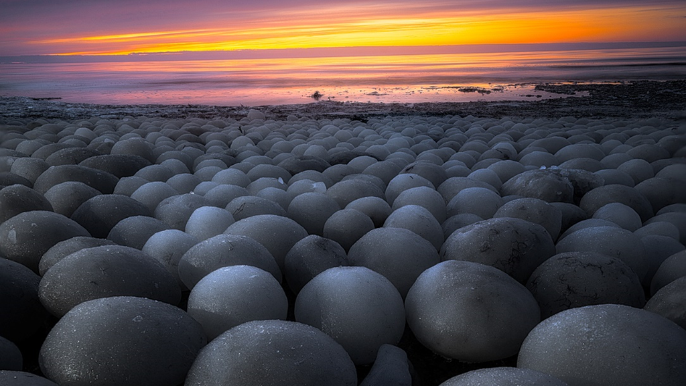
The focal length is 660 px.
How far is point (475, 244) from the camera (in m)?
0.972
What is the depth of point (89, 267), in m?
0.860
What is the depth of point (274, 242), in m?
1.044
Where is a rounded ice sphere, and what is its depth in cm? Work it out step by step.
Location: (106, 278)
Opposite edges: (39, 283), (170, 274)
Size in the image = √((170 - 39)² + (283 - 274)²) = 131 px
True size ≈ 17.0 cm
Depth = focal length · true size / size in the image = 660 · 17.0 / 131 = 85.6 cm
